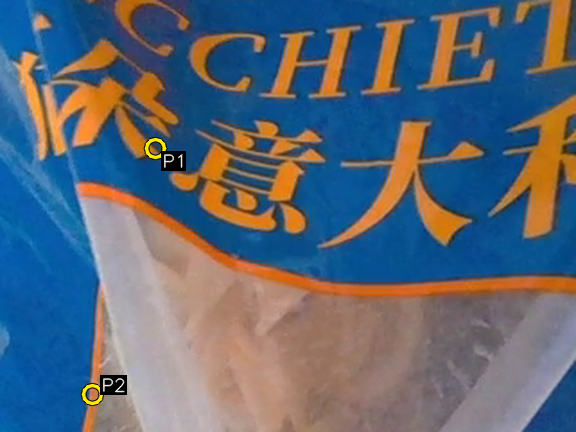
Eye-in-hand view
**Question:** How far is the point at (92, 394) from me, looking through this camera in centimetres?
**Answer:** 11.3

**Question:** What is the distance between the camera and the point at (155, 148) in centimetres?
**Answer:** 10.8

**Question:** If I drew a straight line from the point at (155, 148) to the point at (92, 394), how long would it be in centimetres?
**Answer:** 4.2

